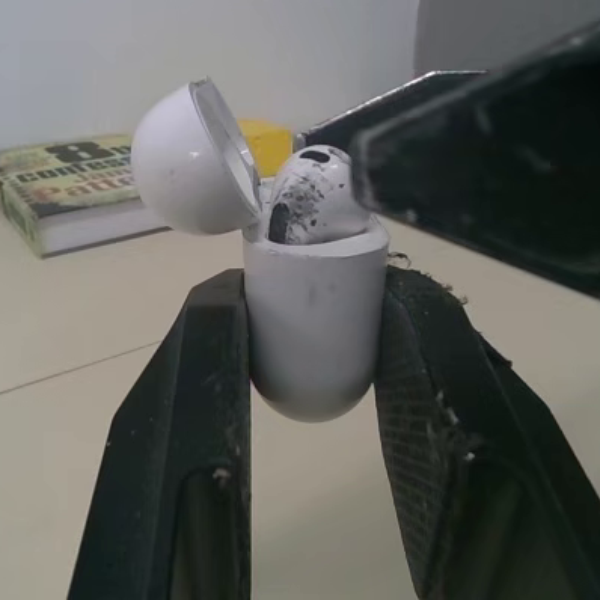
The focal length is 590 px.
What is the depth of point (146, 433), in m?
0.063
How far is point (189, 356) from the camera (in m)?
0.068
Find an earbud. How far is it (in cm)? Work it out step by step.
Position in the image: (315, 208)
Edge pixels: (318, 146), (318, 243)
Apparent size = 243 - 146 = 97 px
Real size ~ 1.3 cm
Depth = focal length * real size / apparent size = 590 * 1.3 / 97 = 7.9 cm
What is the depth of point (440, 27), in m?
0.852
